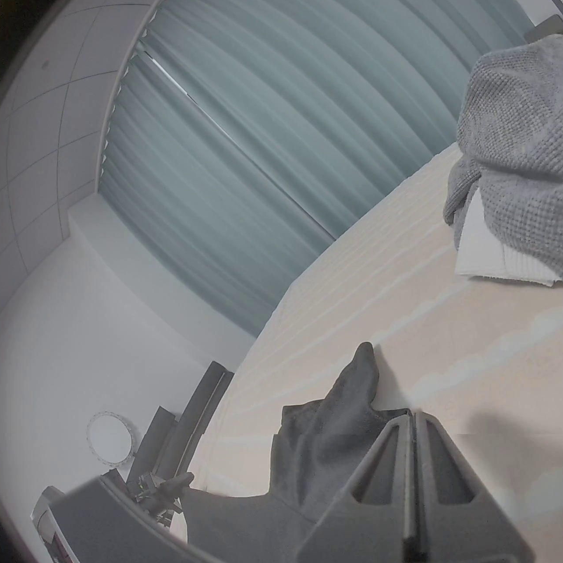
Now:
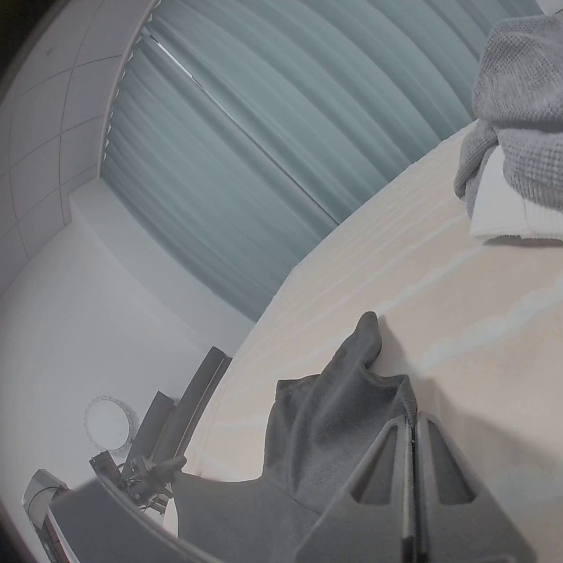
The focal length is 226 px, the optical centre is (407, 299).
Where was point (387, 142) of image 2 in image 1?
[381, 157]
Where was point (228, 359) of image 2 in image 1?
[229, 374]
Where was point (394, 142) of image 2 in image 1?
[388, 156]
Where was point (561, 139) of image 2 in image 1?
[533, 200]
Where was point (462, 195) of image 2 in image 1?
[451, 223]
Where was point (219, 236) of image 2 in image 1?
[217, 252]
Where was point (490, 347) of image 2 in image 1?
[471, 383]
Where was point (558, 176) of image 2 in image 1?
[531, 233]
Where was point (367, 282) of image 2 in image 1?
[363, 308]
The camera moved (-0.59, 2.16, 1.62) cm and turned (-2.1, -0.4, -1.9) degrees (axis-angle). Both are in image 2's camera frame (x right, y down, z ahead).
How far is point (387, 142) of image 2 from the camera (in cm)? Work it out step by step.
Same point in image 1: (381, 157)
Lens distortion: too large to triangulate
Depth by eye ≈ 111.0 cm
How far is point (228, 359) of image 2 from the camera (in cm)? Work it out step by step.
Same point in image 1: (229, 374)
Lens distortion: too large to triangulate
Depth by eye ≈ 180.9 cm
